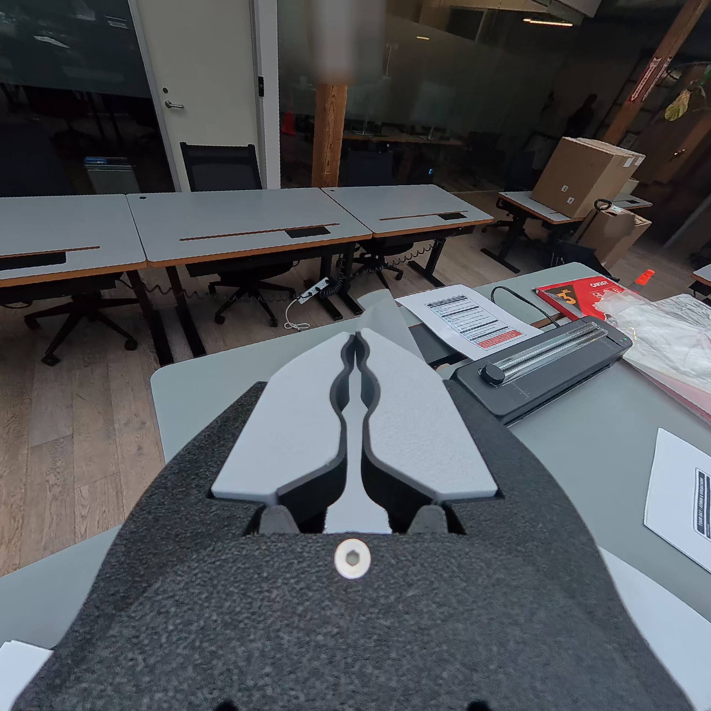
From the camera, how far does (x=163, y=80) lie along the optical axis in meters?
2.695

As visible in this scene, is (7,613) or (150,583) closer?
(150,583)

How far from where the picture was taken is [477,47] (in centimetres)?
393.4

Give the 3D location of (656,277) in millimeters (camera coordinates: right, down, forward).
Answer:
(4109, -1070, 4074)

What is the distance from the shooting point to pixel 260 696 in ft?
0.121

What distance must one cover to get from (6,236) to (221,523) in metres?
1.953

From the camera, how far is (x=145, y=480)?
1396 millimetres

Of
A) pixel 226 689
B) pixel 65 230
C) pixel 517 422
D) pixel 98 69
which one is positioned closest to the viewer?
pixel 226 689

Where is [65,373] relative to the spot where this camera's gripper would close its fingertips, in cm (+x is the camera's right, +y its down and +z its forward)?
(-165.9, 11.0, 156.5)

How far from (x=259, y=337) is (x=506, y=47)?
209.85 inches

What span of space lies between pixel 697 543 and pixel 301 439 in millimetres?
585

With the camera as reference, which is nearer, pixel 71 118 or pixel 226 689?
pixel 226 689

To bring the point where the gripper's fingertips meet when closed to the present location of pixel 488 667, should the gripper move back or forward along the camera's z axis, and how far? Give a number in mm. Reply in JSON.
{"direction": "back", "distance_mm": 105}

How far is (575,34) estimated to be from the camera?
14.727ft

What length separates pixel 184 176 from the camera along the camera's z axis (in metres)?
3.252

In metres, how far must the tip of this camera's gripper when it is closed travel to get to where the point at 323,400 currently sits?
0.061

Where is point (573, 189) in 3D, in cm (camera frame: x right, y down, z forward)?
(223.1, -170.0, 305.4)

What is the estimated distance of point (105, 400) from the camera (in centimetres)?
163.4

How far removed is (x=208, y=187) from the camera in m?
1.908

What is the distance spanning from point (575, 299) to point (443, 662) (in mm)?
926

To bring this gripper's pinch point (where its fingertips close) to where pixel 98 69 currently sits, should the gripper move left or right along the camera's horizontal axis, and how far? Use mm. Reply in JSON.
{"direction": "left", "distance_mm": 2123}

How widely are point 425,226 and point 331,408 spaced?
2.250 metres

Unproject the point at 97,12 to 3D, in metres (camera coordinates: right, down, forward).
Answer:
(-1.968, -2.619, 2.280)

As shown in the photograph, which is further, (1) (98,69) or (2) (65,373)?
(1) (98,69)

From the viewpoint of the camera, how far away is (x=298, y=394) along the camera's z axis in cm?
9.0

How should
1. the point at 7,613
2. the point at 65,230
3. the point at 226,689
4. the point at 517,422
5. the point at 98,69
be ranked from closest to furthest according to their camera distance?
the point at 226,689 → the point at 517,422 → the point at 7,613 → the point at 65,230 → the point at 98,69

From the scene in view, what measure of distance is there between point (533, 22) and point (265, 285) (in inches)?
210.55
